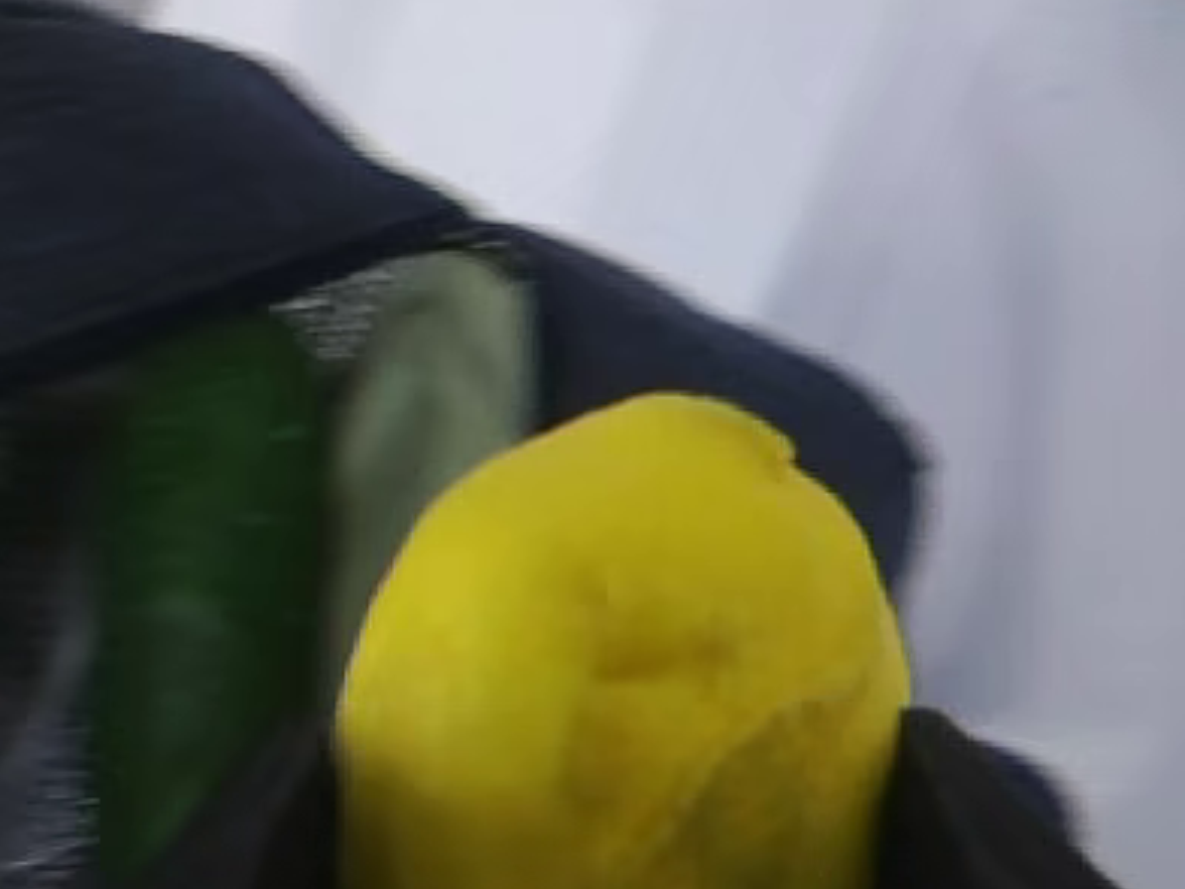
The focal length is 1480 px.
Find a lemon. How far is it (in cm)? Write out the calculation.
Pixel: (615, 799)
Opposite edges: (339, 777), (870, 860)
Size in pixels = √((870 - 339)² + (860 - 777)²) = 537 px
Physical size ≈ 4.1 cm
Distance = focal length · physical size / size in pixels = 1480 · 4.1 / 537 = 11.3 cm
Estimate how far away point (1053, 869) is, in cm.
9.3
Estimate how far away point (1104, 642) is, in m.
0.336
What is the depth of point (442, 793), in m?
0.106
